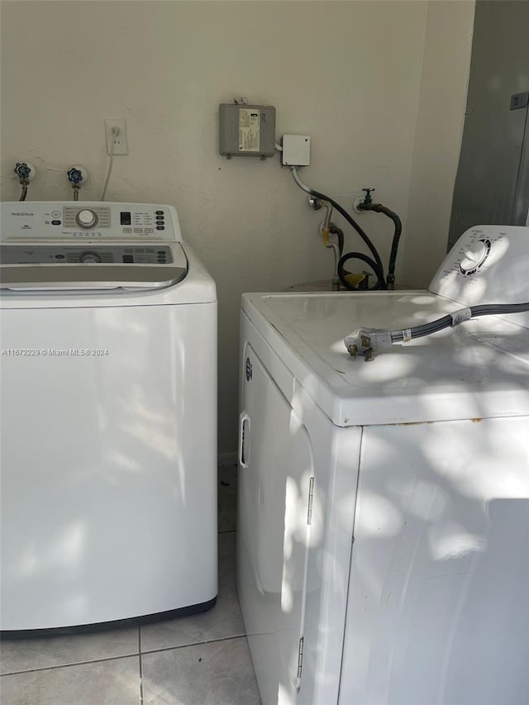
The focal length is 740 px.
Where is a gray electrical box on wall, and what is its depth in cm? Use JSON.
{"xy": [246, 130], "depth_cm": 223.2}
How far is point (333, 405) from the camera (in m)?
1.25
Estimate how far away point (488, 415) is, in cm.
128.2
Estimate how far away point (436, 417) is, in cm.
126.8
